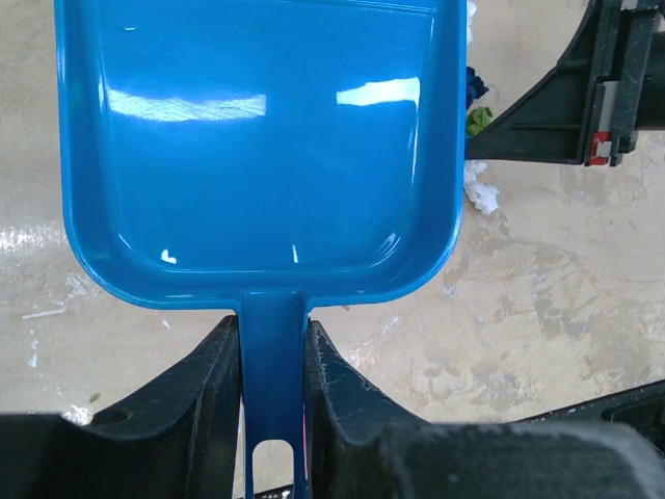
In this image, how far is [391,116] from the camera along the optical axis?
14.8cm

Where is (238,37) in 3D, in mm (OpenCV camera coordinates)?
(-29, -65, 136)

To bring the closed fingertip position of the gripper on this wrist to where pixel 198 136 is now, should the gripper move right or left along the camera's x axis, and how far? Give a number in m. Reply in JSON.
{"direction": "left", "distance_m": 0.022}

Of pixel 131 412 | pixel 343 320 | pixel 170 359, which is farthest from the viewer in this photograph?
pixel 343 320

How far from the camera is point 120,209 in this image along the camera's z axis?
0.436 ft

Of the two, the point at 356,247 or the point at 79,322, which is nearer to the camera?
the point at 356,247

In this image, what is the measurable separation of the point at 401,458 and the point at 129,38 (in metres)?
0.14

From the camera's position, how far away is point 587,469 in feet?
0.10

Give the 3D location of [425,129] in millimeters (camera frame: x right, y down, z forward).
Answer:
(30, -40, 151)

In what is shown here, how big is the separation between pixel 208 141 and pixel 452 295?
34.3cm

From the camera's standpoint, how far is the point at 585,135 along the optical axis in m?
0.29

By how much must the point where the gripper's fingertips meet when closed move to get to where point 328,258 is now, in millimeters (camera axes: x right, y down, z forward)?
(19, -23, 0)

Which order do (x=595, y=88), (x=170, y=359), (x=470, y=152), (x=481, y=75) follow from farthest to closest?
(x=481, y=75)
(x=470, y=152)
(x=170, y=359)
(x=595, y=88)

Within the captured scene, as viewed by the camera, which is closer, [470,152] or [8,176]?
[8,176]

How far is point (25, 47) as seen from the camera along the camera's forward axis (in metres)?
0.29

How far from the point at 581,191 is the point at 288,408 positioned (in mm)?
494

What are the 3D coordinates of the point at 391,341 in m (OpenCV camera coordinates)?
(0.051, 0.082, 0.404)

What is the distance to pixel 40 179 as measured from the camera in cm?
28.9

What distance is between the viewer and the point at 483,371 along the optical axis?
44.8cm

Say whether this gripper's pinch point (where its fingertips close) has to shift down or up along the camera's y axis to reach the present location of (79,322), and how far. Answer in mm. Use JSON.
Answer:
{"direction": "down", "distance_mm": 26}

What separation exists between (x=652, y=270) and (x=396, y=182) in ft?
1.80

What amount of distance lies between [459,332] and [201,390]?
15.20 inches

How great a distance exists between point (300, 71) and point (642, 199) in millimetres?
565

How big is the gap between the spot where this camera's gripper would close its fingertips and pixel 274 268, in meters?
0.02

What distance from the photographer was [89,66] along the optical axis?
0.410 ft

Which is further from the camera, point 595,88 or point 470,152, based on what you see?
point 470,152

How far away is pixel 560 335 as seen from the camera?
1.621 ft
